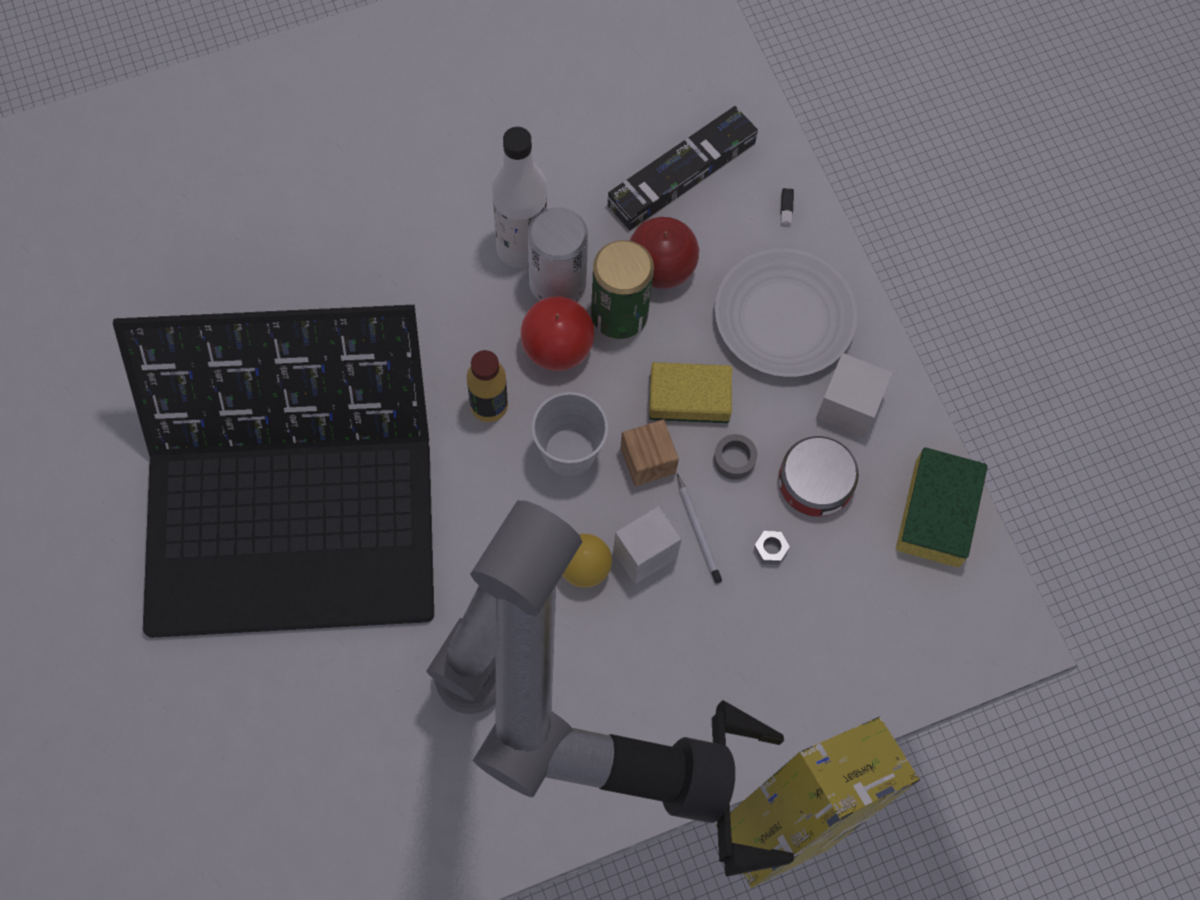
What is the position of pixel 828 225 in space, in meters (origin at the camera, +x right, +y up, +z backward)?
(0.271, 0.266, -1.882)

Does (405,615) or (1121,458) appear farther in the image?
(1121,458)

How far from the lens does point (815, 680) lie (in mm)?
1683

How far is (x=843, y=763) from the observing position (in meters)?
1.29

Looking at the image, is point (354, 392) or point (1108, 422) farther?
point (1108, 422)

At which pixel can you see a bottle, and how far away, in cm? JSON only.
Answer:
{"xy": [517, 197], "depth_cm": 171.0}

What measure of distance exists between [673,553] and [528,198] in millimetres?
413

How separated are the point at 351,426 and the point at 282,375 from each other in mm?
101

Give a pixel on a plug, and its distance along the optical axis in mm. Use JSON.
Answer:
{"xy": [787, 206], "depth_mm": 1874}

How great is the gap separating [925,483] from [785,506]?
15.4 cm

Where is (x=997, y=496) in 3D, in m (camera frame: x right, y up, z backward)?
(0.637, -0.074, -2.541)

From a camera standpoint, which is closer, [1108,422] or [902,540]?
[902,540]

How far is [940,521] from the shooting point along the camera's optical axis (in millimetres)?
1709

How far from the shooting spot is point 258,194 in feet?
6.16

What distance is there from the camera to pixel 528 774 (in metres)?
1.24

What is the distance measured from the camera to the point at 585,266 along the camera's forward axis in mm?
1781

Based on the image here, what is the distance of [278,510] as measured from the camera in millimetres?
1723

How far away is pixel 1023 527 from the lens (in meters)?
2.52

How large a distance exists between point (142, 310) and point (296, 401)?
0.26 m
